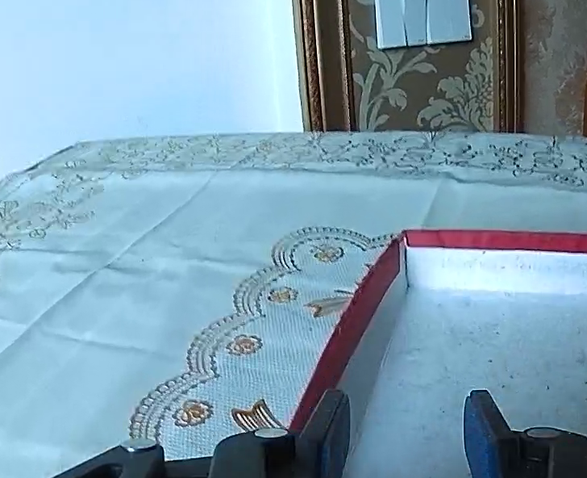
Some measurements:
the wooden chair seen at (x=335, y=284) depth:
not in this picture
